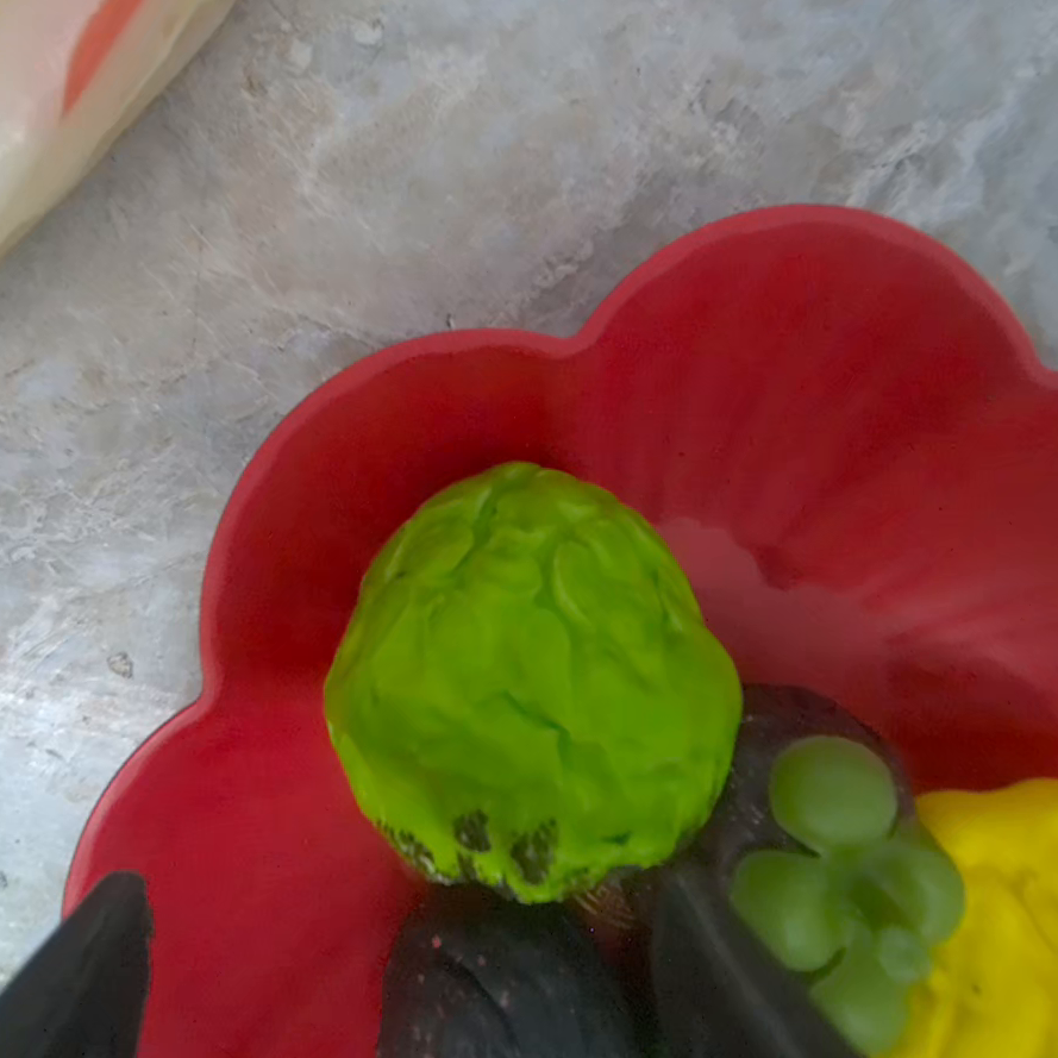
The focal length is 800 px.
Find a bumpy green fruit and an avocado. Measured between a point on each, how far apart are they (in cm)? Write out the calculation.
Bumpy green fruit: pixel (531, 675), depth ~ 12.3 cm
Avocado: pixel (506, 1045), depth ~ 15.5 cm
Gap across the image ~ 7.5 cm
Depth gap = 15.5 - 12.3 = 3.2 cm
Total distance = sqrt(gap across the image**2 + depth gap**2) = sqrt(7.5**2 + 3.2**2) = 8.2 cm
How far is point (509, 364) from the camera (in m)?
0.143
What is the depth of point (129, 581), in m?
0.192
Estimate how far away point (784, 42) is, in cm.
18.7
